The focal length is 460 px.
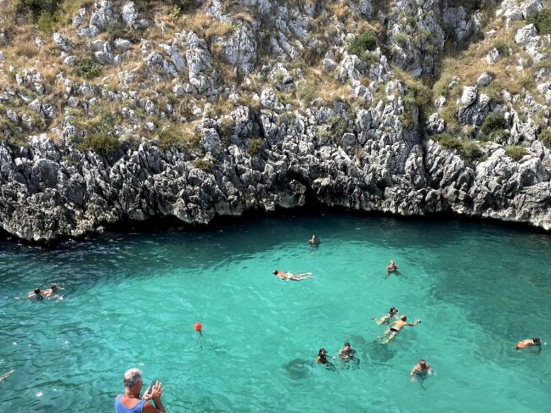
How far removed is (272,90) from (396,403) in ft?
95.6

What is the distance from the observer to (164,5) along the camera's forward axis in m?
44.8

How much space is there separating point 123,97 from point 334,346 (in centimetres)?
2763

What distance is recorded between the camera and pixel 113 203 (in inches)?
1423

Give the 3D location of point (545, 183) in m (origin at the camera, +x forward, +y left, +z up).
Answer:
(33.50, -20.52, 1.74)

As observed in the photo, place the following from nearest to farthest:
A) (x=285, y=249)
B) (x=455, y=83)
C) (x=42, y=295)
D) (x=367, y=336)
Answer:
(x=367, y=336)
(x=42, y=295)
(x=285, y=249)
(x=455, y=83)

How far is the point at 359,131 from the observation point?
127 feet

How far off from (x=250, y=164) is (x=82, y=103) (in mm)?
14155

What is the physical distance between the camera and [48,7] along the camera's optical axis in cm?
4444

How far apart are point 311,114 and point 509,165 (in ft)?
54.3

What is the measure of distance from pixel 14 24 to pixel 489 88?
4183 cm

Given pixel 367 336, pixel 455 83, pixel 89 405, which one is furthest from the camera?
pixel 455 83

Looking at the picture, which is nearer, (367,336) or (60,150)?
(367,336)

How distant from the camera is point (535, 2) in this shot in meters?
41.1

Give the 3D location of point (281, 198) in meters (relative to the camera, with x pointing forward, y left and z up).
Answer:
(38.28, -0.60, 0.66)

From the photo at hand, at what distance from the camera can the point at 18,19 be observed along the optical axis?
44.0 metres

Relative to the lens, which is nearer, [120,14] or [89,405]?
[89,405]

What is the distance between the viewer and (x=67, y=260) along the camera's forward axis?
104 ft

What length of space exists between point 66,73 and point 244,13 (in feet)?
53.8

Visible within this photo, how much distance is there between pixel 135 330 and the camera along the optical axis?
24294 mm

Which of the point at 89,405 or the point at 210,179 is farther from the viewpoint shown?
the point at 210,179

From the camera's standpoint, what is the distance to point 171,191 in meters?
36.4

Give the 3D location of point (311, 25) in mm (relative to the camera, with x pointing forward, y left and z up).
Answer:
(44299, -3512, 17132)
